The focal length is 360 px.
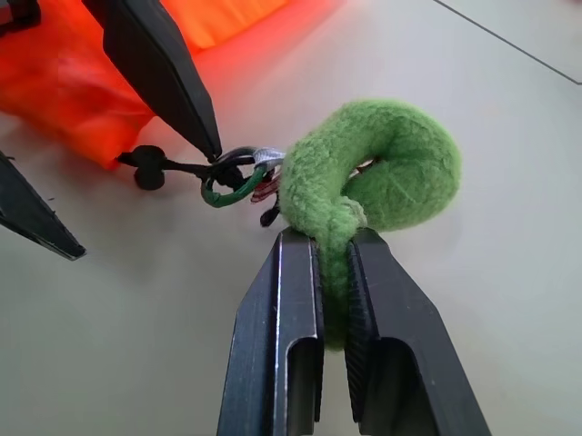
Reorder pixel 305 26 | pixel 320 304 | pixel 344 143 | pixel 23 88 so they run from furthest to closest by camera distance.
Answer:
pixel 305 26 > pixel 23 88 > pixel 344 143 > pixel 320 304

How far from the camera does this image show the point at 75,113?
0.420ft

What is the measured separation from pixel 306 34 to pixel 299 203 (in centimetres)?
14.1

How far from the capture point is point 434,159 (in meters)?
0.094

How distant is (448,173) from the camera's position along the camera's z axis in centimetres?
9.5

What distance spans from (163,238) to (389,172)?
0.072 m

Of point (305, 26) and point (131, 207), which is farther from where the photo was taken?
point (305, 26)

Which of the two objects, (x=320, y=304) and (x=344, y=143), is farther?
(x=344, y=143)

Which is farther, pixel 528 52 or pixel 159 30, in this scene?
pixel 528 52

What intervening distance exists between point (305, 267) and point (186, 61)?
3.09 inches

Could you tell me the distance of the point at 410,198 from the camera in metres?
0.095

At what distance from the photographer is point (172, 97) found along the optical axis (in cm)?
11.3

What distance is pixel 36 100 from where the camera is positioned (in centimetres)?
13.0

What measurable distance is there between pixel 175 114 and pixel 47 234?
53mm

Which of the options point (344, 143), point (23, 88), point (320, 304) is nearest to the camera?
point (320, 304)

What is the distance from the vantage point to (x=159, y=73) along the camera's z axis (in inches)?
4.32

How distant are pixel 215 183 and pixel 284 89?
0.067m

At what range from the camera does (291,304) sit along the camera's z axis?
6.3cm

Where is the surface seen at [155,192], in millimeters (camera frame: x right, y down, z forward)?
(-45, -9, 124)

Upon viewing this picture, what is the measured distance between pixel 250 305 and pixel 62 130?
107 mm

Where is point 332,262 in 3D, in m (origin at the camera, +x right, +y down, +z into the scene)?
(0.010, 0.010, 0.080)

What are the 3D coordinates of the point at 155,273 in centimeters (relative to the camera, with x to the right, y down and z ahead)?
(-3.9, 1.7, 10.8)

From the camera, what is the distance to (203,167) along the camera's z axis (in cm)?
11.3
